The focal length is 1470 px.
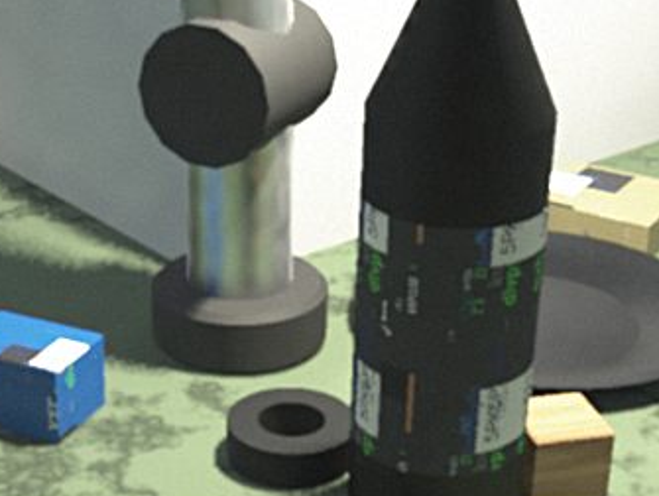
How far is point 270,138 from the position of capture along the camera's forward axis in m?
0.721

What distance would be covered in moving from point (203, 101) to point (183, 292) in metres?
0.112

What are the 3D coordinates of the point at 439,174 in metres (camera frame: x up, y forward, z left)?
(0.028, 0.551, -0.041)

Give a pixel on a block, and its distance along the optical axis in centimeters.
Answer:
(565,453), 64.5 centimeters

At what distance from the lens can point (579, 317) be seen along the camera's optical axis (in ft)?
2.706

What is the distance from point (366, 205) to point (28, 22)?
446mm

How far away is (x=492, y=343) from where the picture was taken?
58.2 centimetres

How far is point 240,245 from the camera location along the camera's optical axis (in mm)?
748

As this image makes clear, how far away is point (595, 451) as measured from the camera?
649mm

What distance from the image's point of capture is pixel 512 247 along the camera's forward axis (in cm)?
56.8

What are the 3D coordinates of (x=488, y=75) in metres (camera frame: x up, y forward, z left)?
(0.063, 0.545, -0.059)

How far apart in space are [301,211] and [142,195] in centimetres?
9.9

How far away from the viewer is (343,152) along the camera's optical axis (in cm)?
89.6

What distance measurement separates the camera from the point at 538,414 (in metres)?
0.659
